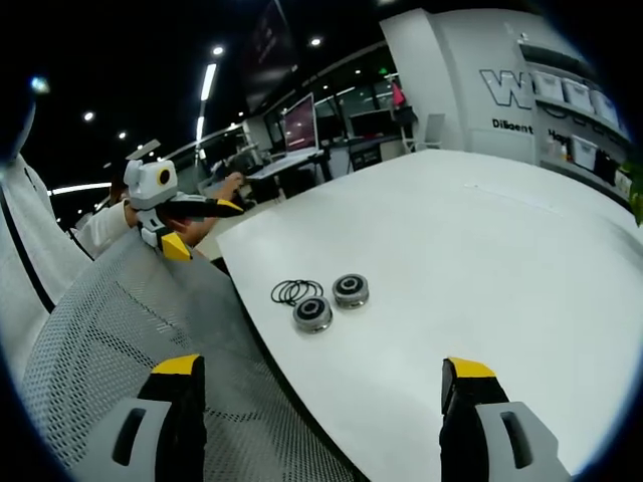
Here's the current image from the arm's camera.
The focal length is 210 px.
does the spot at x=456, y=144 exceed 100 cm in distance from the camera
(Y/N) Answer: Y
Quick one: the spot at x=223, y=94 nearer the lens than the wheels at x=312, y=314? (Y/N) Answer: N
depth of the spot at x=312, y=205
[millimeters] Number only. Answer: 560
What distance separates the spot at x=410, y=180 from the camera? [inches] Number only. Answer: 22.3
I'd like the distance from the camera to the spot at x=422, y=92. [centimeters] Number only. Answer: 162.5
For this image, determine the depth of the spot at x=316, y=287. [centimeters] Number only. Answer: 27.9
